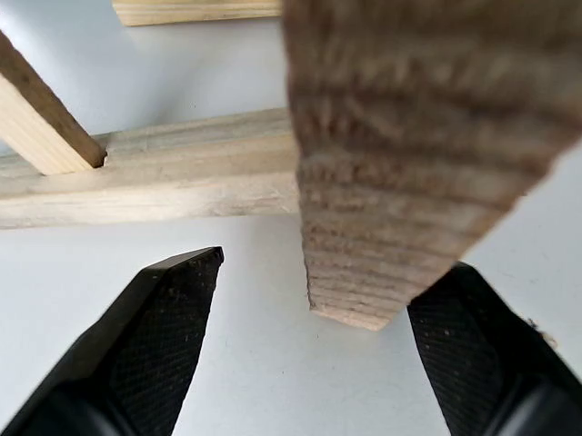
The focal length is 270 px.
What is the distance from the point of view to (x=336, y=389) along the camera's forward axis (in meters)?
0.097

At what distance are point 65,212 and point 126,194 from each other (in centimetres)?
4.1

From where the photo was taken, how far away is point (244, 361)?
103 mm

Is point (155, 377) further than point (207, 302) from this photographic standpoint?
No

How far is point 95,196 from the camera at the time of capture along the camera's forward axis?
119 millimetres

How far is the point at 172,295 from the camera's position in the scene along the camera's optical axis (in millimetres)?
67

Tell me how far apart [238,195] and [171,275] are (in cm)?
4.7

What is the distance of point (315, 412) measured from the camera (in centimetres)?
9.5

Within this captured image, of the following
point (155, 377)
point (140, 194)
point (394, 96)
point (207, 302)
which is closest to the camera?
point (394, 96)

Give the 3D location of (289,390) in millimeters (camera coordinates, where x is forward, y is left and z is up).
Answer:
(99, 4, -55)

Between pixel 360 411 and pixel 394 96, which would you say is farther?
pixel 360 411

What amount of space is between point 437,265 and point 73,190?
0.143 metres

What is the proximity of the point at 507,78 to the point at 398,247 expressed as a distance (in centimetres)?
3.5

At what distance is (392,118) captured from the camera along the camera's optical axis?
4.1 cm

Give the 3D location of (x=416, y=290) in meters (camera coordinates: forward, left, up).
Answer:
(0.071, -0.030, -0.014)

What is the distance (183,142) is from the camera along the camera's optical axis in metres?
0.116

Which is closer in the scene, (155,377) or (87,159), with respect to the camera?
(155,377)

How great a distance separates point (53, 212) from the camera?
13.0cm

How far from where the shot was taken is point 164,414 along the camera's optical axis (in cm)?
6.3

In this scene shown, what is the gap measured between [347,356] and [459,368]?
0.150 ft

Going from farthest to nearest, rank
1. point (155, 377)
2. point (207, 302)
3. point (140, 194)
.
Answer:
point (140, 194)
point (207, 302)
point (155, 377)

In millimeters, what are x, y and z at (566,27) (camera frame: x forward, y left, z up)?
(32, -32, 25)
